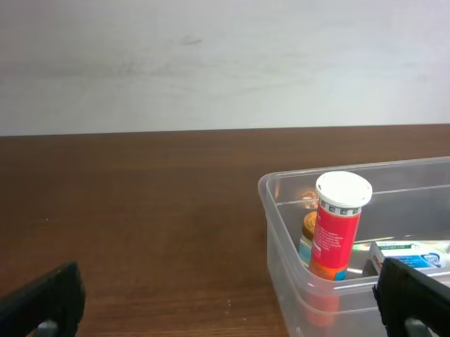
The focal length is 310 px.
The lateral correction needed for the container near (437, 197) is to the right.
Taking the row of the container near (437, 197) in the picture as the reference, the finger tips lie below it.
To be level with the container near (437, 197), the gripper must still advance 21 centimetres.
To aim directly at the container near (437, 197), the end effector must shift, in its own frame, down.
